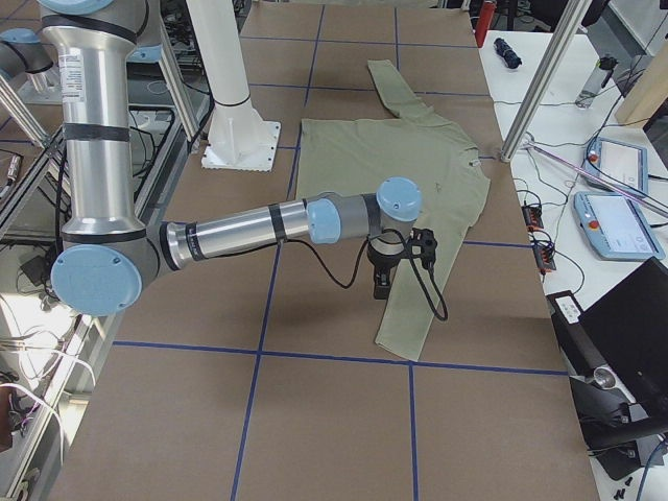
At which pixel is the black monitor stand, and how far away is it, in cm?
(612, 426), 97.4 cm
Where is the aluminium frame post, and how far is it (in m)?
(558, 43), 1.074 m
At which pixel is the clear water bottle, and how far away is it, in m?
(595, 82), 1.834 m
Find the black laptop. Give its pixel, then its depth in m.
(621, 337), 0.897 m
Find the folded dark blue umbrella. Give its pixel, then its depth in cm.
(508, 54), 199.4 cm
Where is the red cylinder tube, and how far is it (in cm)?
(484, 19), 197.8 cm
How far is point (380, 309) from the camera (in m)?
1.09
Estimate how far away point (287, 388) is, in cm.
96.8
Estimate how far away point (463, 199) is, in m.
1.32
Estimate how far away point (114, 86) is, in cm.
55.6
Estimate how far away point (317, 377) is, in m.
0.98
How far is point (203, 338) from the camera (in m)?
1.04
